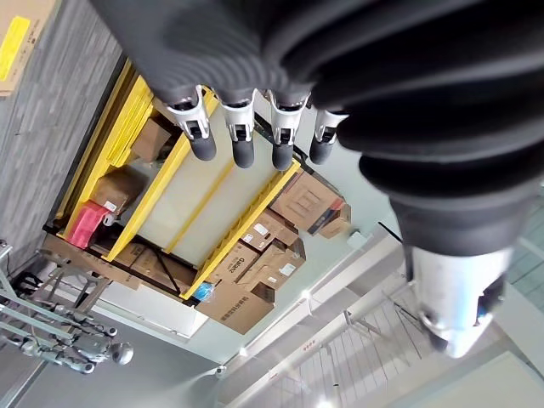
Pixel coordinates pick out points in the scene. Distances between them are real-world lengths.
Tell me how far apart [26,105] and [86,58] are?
372 millimetres

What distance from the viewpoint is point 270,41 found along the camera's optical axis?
6.3 cm

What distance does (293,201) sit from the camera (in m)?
2.150

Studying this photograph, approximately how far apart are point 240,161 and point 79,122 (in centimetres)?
188.5

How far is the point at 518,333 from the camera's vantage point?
1.888 meters

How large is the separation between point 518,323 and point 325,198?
5.514 ft

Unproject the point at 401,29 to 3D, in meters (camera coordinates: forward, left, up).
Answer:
(0.047, -0.023, 0.034)

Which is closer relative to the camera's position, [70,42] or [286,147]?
[286,147]

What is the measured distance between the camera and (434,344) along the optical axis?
0.374ft

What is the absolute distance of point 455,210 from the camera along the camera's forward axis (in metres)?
0.067

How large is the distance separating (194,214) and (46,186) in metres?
1.024

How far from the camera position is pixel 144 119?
5.915 ft

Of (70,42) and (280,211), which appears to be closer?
(70,42)

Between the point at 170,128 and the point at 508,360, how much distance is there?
9.661 feet

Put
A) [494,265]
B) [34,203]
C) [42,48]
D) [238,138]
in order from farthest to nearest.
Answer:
[34,203]
[42,48]
[238,138]
[494,265]

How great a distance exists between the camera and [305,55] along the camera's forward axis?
62mm

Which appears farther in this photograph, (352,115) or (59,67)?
(59,67)

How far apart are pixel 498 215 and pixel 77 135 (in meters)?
2.127

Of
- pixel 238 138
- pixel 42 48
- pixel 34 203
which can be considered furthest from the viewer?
pixel 34 203

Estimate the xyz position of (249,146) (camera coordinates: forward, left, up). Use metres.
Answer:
(0.184, 0.019, 0.051)

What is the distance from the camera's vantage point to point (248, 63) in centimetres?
7.2

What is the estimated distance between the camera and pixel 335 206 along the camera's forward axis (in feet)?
7.182

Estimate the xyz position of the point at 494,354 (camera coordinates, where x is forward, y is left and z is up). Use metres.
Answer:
(1.969, -1.637, -1.012)
